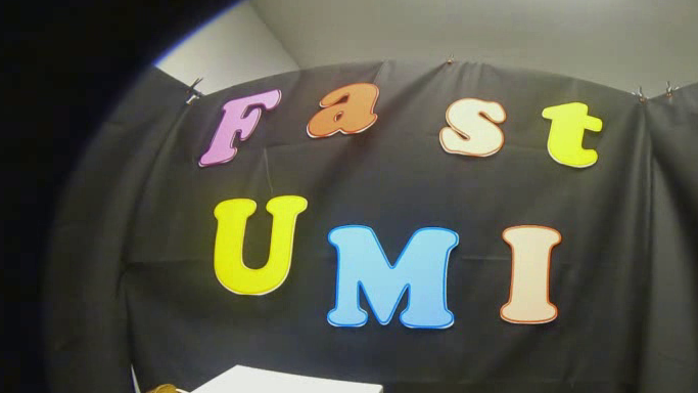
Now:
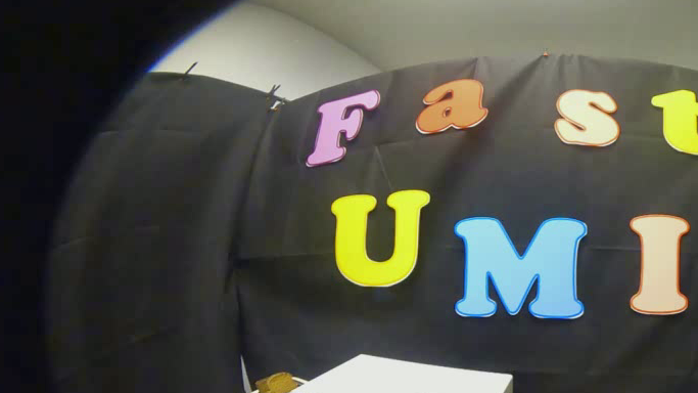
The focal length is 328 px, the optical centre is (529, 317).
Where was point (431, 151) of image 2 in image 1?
[316, 156]
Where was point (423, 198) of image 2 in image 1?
[301, 204]
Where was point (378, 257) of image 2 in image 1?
[254, 264]
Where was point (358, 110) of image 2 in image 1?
[257, 109]
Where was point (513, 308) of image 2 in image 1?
[384, 318]
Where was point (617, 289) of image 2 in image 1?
[488, 298]
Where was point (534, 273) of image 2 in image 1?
[405, 283]
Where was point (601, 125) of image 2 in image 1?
[486, 135]
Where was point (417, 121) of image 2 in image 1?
[308, 124]
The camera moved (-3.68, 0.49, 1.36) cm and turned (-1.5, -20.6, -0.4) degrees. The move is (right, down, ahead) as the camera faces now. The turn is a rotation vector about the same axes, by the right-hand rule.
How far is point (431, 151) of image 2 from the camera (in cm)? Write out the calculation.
Same point in image 1: (316, 156)
Lens distortion: too large to triangulate
Depth by eye ≈ 82.5 cm
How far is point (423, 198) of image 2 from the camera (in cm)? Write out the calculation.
Same point in image 1: (301, 204)
Lens distortion: too large to triangulate
Depth by eye ≈ 84.7 cm
